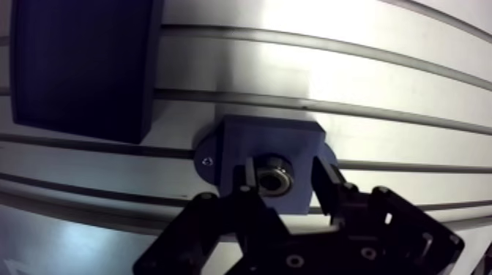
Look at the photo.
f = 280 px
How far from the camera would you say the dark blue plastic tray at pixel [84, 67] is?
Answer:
19.3 cm
